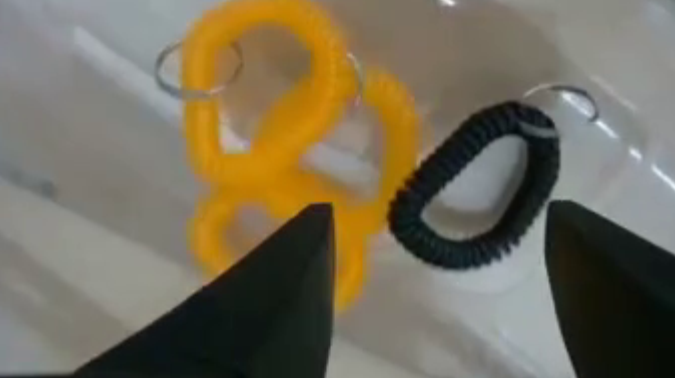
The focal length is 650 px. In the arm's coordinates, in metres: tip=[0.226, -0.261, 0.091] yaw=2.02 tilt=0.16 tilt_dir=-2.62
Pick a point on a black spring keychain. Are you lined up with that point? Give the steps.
Black spring keychain: pixel (511, 119)
Where the gripper would land: (428, 121)
Offset right in the image ≈ 0.026 m
Offset up in the image ≈ 0.001 m
Image right, in the arm's axes = (cos(yaw), sin(yaw)) = (cos(2.02), sin(2.02)) = (-0.434, 0.901)
Image up, in the arm's axes = (-sin(yaw), cos(yaw)) = (-0.901, -0.434)
Move = offset right · image right + offset up · image up = 0.026 · (-0.434, 0.901) + 0.001 · (-0.901, -0.434) = (-0.012, 0.023) m
Goal = tip + move = (0.226, -0.261) + (-0.012, 0.023) = (0.214, -0.238) m
Distance to move = √((-0.012)² + 0.023²) = 0.026 m
Lined up (within 0.02 m)? 0.026 ≥ 0.02, so no
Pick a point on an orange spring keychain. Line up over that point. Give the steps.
Orange spring keychain: pixel (259, 179)
Where the gripper would land: (428, 121)
Offset right in the image ≈ -0.053 m
Offset up in the image ≈ -0.018 m
Image right, in the arm's axes = (cos(yaw), sin(yaw)) = (cos(2.02), sin(2.02)) = (-0.434, 0.901)
Image up, in the arm's axes = (-sin(yaw), cos(yaw)) = (-0.901, -0.434)
Move = offset right · image right + offset up · image up = -0.053 · (-0.434, 0.901) + (-0.018) · (-0.901, -0.434) = (0.039, -0.040) m
Goal = tip + move = (0.226, -0.261) + (0.039, -0.040) = (0.265, -0.301) m
Distance to move = √(0.039² + (-0.040)²) = 0.056 m
Already lined up (within 0.02 m)? 0.056 ≥ 0.02, so no
